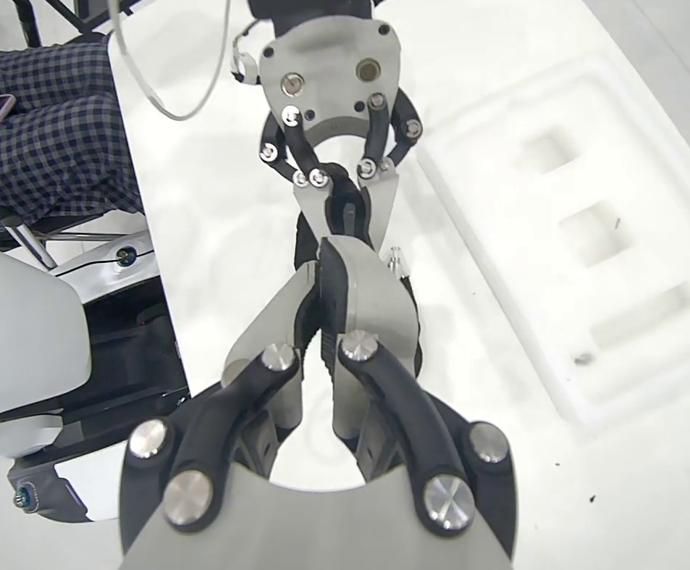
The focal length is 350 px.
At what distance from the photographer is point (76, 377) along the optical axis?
1.313ft

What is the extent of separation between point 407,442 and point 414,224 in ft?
1.105

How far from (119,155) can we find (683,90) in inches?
54.32

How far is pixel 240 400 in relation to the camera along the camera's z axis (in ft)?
0.246

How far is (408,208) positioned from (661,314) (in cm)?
25.5

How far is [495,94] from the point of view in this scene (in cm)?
34.1

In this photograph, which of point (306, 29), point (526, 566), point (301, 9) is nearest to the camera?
point (301, 9)

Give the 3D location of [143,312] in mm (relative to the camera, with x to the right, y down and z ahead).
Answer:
(-472, 65, 787)

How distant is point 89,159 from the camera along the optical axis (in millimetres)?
537

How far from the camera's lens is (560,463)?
0.338 metres

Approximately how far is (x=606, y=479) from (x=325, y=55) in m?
0.428

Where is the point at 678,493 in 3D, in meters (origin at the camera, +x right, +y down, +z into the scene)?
(0.312, 0.196, 0.316)

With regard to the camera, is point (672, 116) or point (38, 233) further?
point (672, 116)

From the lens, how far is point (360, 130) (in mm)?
185

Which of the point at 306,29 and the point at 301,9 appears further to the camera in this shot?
the point at 306,29

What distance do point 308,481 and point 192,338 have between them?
209 millimetres

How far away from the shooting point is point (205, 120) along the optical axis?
438mm

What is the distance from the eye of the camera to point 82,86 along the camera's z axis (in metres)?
0.541

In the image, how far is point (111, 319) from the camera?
2.522 feet

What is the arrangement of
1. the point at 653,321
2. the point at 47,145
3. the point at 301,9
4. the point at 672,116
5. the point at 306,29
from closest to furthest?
the point at 301,9 → the point at 306,29 → the point at 653,321 → the point at 47,145 → the point at 672,116

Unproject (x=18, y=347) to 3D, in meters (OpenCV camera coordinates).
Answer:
(-0.331, 0.064, 0.328)

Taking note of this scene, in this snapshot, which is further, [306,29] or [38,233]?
[38,233]

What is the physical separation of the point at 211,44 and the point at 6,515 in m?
1.761
